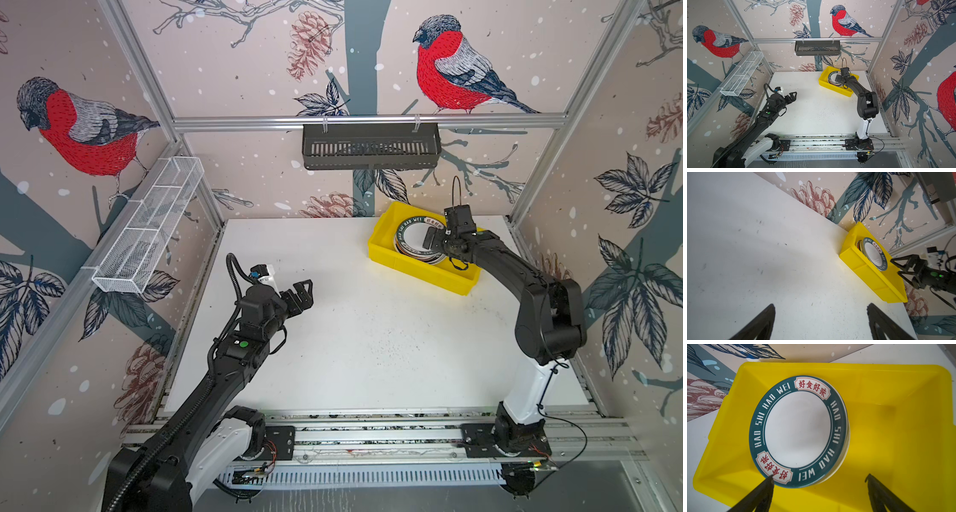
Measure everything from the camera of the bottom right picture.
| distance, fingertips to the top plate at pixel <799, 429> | 4.1 in |
